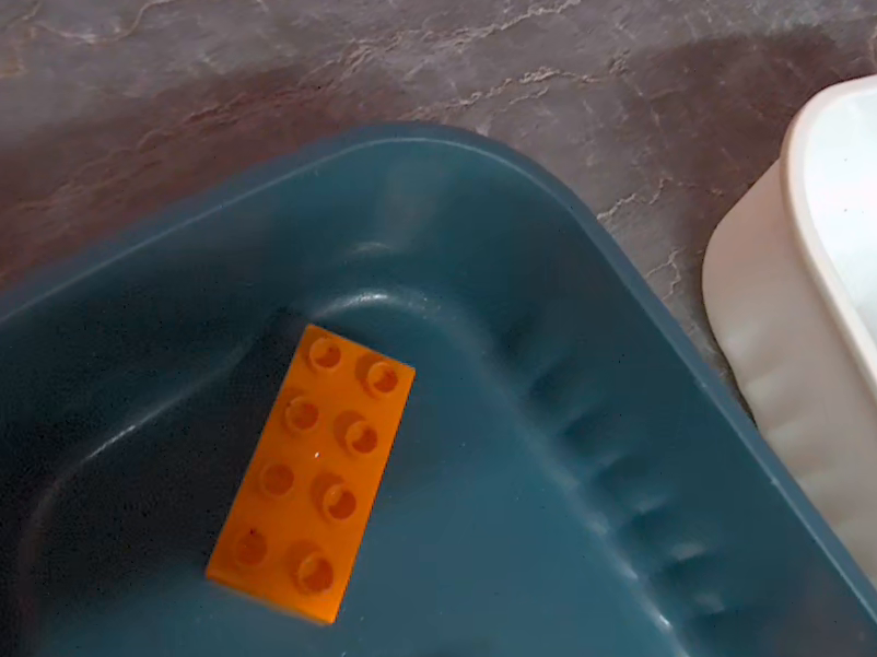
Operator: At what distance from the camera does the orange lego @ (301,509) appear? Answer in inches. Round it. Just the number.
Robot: 7
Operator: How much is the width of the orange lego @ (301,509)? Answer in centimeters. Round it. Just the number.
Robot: 3
